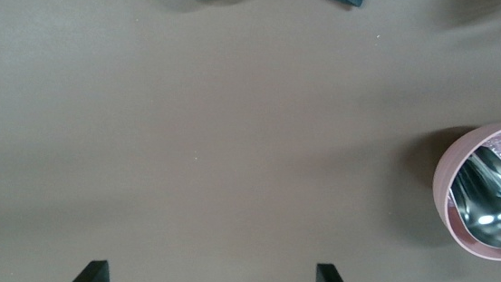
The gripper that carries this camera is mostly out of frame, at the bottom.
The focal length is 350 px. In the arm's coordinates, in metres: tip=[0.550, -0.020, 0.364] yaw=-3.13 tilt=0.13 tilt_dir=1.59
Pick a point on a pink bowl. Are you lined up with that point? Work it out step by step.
Pink bowl: pixel (486, 135)
Where the gripper would land: (228, 123)
Gap right in the picture ≈ 0.328 m
Gap up in the picture ≈ -0.002 m
Picture right, in the arm's axes = (cos(yaw), sin(yaw)) = (cos(-3.13), sin(-3.13)) = (-1.000, -0.012)
Picture up, in the arm's axes = (-sin(yaw), cos(yaw)) = (0.012, -1.000)
Move = gap right × picture right + gap up × picture up = 0.328 × (-1.000, -0.012) + (-0.002) × (0.012, -1.000) = (-0.328, -0.002) m
New position = tip + move = (0.550, -0.020) + (-0.328, -0.002) = (0.222, -0.022) m
Distance to move = √((-0.328)² + (-0.002)²) = 0.328 m
Lined up (within 0.02 m)? 0.328 ≥ 0.02, so no
